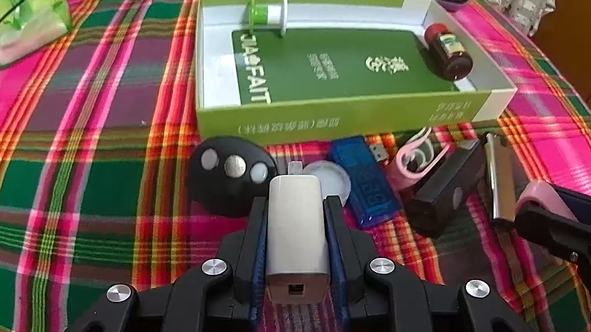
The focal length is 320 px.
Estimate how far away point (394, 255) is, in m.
0.148
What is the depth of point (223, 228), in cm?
15.0
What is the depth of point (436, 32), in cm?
26.0
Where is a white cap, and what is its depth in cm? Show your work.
Location: (333, 179)
Edge pixels: (316, 161), (347, 199)
Apparent size = √((347 − 316)² + (199 − 161)²) = 49 px
Actual size ≈ 2.6 cm
Depth = focal length × actual size ÷ apparent size = 320 × 2.6 ÷ 49 = 17.0 cm
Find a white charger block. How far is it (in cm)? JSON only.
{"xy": [298, 237], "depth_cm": 9.7}
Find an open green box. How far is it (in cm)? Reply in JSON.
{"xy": [345, 112], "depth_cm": 17.6}
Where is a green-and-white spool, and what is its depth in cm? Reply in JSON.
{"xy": [269, 16], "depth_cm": 24.7}
